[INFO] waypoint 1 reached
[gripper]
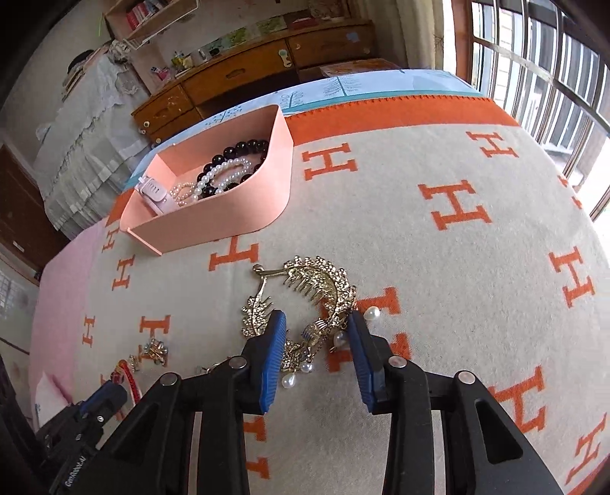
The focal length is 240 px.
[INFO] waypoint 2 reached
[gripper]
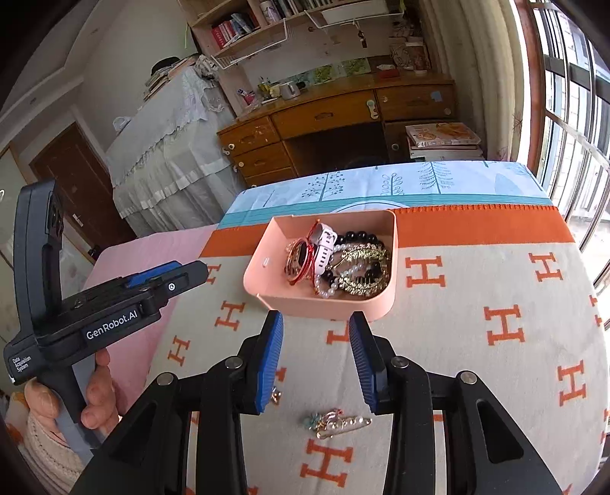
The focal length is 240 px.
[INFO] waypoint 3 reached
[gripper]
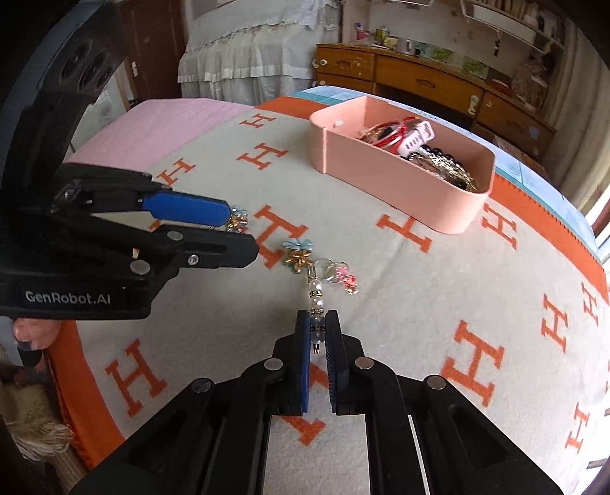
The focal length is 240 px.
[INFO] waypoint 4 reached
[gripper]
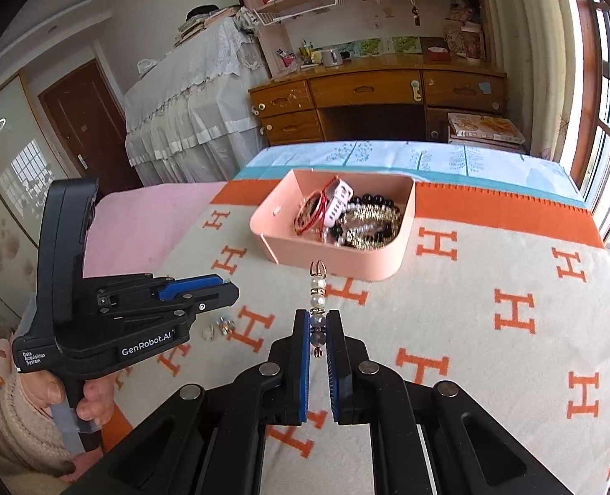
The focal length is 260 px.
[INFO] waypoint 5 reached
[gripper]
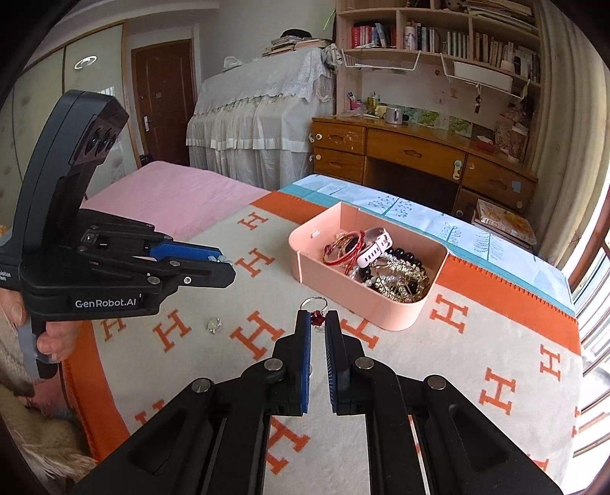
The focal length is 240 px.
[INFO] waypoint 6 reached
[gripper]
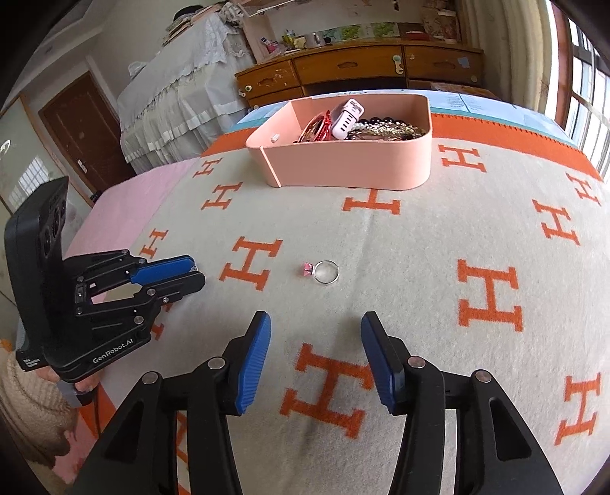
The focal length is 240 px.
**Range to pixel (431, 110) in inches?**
10.2 in.

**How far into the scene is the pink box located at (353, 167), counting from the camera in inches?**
6.9 in.

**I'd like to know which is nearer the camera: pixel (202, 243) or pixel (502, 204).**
Pixel (502, 204).

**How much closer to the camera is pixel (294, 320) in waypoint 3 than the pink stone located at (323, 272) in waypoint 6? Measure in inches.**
0.8 in.

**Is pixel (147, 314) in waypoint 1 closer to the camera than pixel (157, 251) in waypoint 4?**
Yes.

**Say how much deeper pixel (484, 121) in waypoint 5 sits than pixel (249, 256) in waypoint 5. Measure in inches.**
23.6 in.

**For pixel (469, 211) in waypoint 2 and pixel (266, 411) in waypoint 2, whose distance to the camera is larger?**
Pixel (469, 211) in waypoint 2.

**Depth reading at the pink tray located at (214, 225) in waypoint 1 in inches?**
6.6 in.

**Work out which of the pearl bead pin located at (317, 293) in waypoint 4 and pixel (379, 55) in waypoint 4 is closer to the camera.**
The pearl bead pin located at (317, 293) in waypoint 4.

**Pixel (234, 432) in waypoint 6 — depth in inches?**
4.2 in.

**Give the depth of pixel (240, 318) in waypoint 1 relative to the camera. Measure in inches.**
5.8 in.

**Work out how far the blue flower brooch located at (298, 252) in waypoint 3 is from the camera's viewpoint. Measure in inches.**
6.1 in.

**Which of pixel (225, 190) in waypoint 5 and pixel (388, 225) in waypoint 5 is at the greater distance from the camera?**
Pixel (225, 190) in waypoint 5.

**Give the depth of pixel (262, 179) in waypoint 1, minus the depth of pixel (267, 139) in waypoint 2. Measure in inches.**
-35.4 in.

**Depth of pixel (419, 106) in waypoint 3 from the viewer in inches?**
31.8 in.

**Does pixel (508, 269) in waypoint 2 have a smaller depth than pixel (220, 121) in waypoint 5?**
Yes.

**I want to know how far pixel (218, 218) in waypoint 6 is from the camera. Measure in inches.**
9.0 in.

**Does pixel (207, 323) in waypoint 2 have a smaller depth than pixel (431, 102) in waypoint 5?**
Yes.

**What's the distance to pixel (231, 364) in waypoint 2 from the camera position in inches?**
3.0 in.

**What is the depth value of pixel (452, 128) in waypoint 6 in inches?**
8.5 in.

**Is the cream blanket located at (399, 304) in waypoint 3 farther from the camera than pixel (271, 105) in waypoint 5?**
No.

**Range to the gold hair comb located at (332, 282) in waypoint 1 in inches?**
5.6 in.

